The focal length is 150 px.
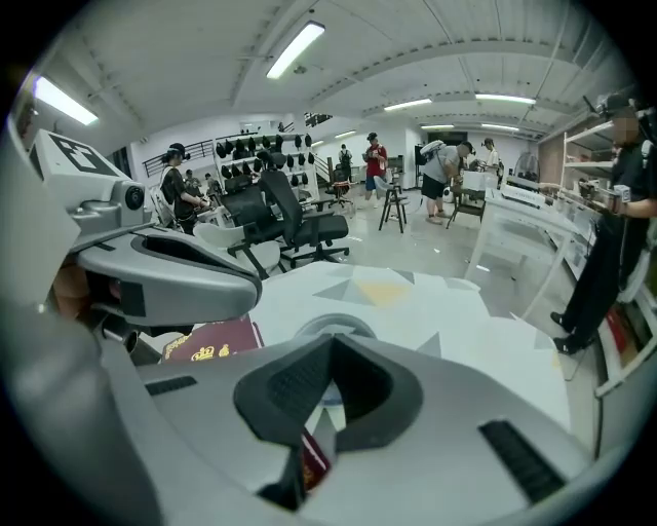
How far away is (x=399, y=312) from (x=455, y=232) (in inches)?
99.73

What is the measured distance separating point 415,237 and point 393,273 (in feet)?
6.519

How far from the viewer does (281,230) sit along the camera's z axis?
1.501 metres

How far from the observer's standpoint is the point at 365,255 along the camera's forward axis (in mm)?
1757

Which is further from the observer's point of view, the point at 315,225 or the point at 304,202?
the point at 304,202

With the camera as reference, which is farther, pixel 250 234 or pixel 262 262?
pixel 250 234

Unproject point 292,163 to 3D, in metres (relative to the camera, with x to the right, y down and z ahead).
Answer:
(-0.868, -2.013, 2.893)

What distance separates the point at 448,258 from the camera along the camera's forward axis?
151.2cm

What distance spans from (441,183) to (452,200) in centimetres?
202.3

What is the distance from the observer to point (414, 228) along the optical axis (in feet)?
7.353

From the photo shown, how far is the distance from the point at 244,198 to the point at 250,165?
4.751 feet

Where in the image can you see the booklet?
(210, 344)

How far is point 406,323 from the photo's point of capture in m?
0.197

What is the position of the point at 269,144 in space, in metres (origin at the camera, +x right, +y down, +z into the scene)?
(-1.239, -2.237, 2.469)

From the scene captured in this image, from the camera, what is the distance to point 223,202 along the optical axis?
151.2cm

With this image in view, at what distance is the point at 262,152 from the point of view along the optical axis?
99.7 centimetres

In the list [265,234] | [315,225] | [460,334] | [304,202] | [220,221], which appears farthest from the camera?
[304,202]

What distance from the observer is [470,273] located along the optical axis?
2.808 feet
